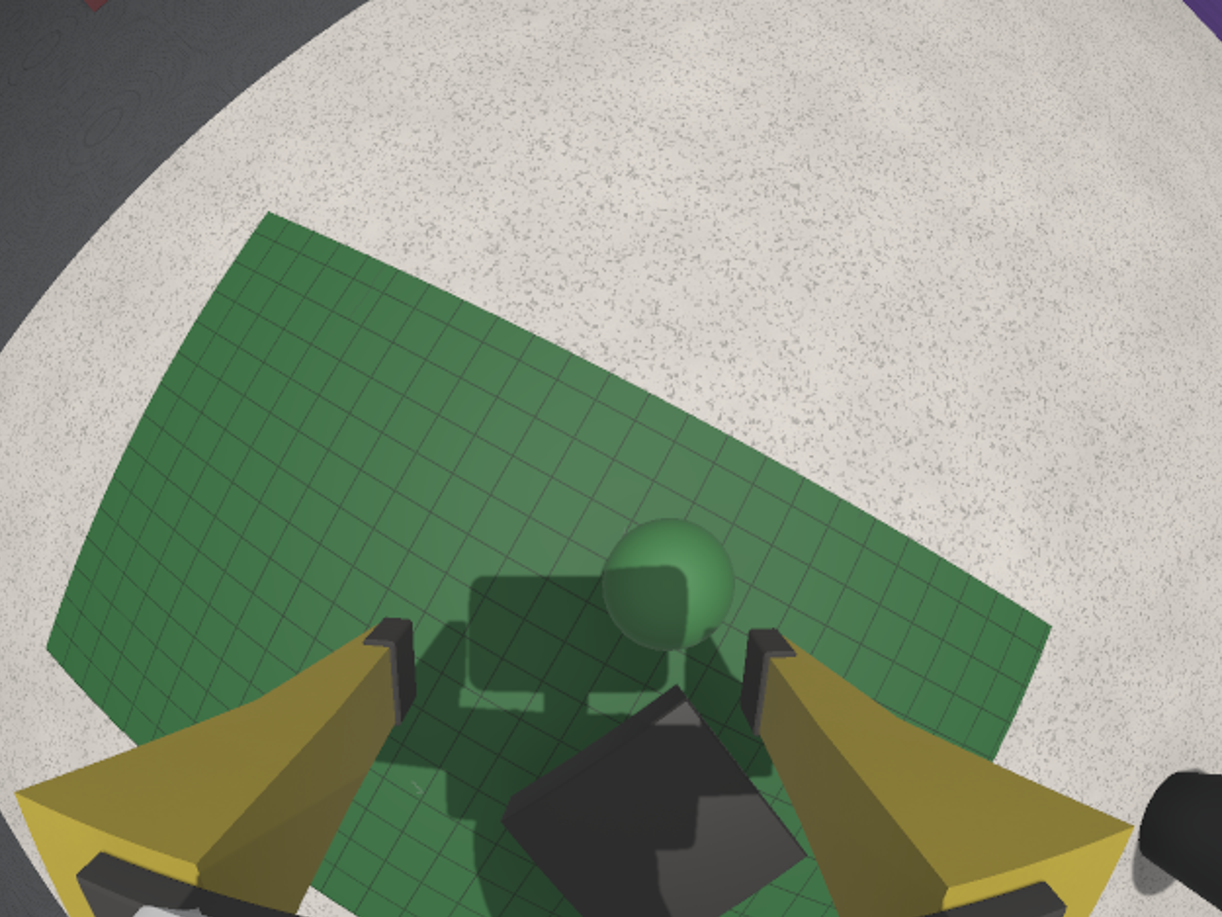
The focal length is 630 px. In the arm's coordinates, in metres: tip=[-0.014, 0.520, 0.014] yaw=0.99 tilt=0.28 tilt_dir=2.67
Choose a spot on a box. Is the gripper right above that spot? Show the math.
Box: at (652, 826)
Where the gripper would land: (587, 632)
Offset right in the image ≈ 0.023 m
Offset up in the image ≈ -0.063 m
Image right, in the arm's axes = (cos(yaw), sin(yaw)) = (cos(0.99), sin(0.99)) = (0.549, 0.836)
Image up, in the arm's axes = (-sin(yaw), cos(yaw)) = (-0.836, 0.549)
Move = offset right × image right + offset up × image up = 0.023 × (0.549, 0.836) + (-0.063) × (-0.836, 0.549) = (0.065, -0.015) m
New position = tip + move = (-0.014, 0.520) + (0.065, -0.015) = (0.051, 0.505) m
Distance to move = √(0.065² + (-0.015)²) = 0.067 m
Lined up (within 0.02 m)? 0.067 ≥ 0.02, so no
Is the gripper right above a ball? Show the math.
Ball: at (669, 583)
Where the gripper would land: (587, 632)
Offset right in the image ≈ 0.024 m
Offset up in the image ≈ 0.018 m
Image right, in the arm's axes = (cos(yaw), sin(yaw)) = (cos(0.99), sin(0.99)) = (0.549, 0.836)
Image up, in the arm's axes = (-sin(yaw), cos(yaw)) = (-0.836, 0.549)
Move = offset right × image right + offset up × image up = 0.024 × (0.549, 0.836) + 0.018 × (-0.836, 0.549) = (-0.002, 0.030) m
New position = tip + move = (-0.014, 0.520) + (-0.002, 0.030) = (-0.016, 0.550) m
Distance to move = √((-0.002)² + 0.030²) = 0.030 m
Lined up (within 0.02 m)? 0.030 ≥ 0.02, so no
